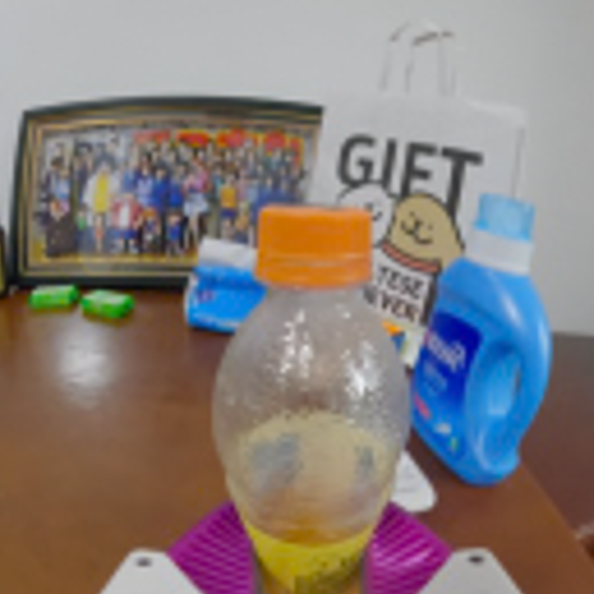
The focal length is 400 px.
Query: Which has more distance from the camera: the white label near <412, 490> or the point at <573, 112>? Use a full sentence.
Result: Of the point at <573, 112> and the white label near <412, 490>, the one sitting further away is the point at <573, 112>.
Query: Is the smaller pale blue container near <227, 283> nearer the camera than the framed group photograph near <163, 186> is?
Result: yes
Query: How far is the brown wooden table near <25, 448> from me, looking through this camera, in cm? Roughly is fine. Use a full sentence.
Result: The estimated depth of the brown wooden table near <25, 448> from the camera is 28 centimeters.
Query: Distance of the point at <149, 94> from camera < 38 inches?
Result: yes
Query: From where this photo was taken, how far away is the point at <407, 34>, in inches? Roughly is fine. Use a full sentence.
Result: The z-distance from the camera to the point at <407, 34> is 27 inches.
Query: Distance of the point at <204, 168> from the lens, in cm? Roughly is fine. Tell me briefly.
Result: The point at <204, 168> sits 68 centimeters from the camera.
